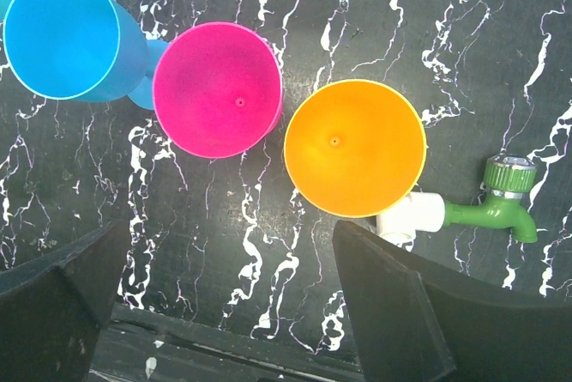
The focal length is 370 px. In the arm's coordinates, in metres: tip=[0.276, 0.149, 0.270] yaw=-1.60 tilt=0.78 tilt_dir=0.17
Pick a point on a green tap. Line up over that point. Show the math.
Green tap: pixel (500, 214)
Spot straight below the gripper: (269, 171)
Error right in the picture ≈ 0.218 m
Error up in the picture ≈ -0.037 m
Picture right, in the arm's axes = (cos(yaw), sin(yaw)) = (cos(-1.60), sin(-1.60)) = (-0.029, -1.000)
Picture up, in the arm's axes = (-sin(yaw), cos(yaw)) = (1.000, -0.029)
Move = error right × picture right + error up × picture up = 0.218 × (-0.029, -1.000) + (-0.037) × (1.000, -0.029) = (-0.043, -0.217) m
Goal = tip + move = (0.276, 0.149) + (-0.043, -0.217) = (0.233, -0.068) m
Length of the move = √((-0.043)² + (-0.217)²) = 0.221 m
Already lined up (within 0.02 m)? 0.221 ≥ 0.02, so no
